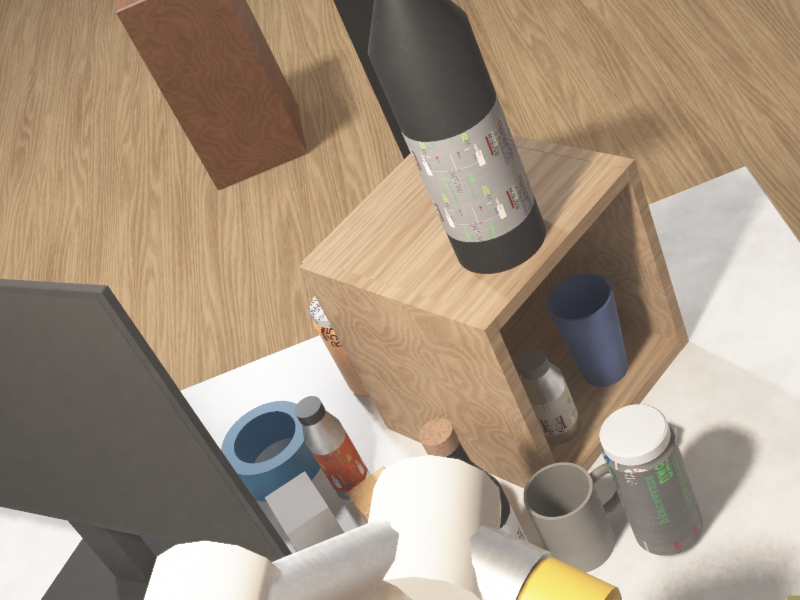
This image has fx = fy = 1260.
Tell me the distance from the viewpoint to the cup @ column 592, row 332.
1.27 metres

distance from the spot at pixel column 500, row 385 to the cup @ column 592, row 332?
0.16 metres

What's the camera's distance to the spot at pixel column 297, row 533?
1.30 metres

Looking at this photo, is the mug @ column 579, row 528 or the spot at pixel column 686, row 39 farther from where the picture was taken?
the spot at pixel column 686, row 39

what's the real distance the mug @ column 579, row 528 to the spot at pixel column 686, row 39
2.20 metres

